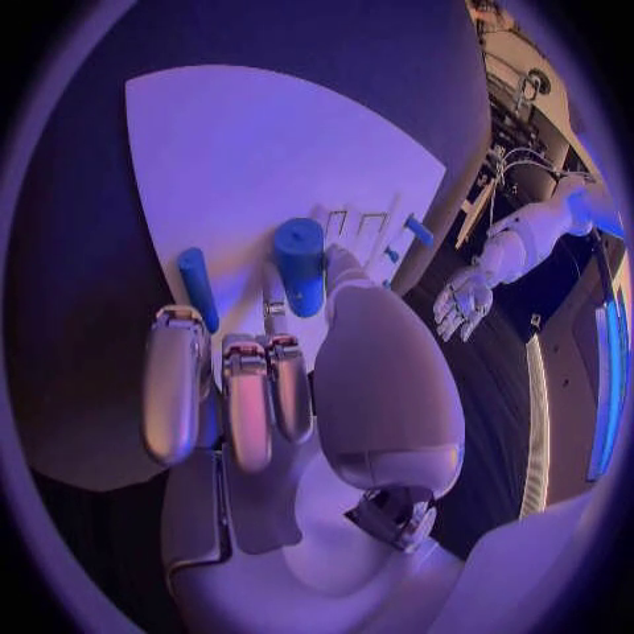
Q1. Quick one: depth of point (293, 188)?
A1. The estimated depth of point (293, 188) from the camera is 104mm.

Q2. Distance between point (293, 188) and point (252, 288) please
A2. The direct distance between point (293, 188) and point (252, 288) works out to 68mm.

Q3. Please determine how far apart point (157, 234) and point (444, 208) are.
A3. The direct distance between point (157, 234) and point (444, 208) works out to 529mm.

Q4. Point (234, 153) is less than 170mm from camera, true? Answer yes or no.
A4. yes

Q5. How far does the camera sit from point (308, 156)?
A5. From the lens, point (308, 156) is about 96mm away.

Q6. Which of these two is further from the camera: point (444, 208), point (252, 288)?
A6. Seen from the camera, of point (444, 208) and point (252, 288) the further one is point (444, 208).

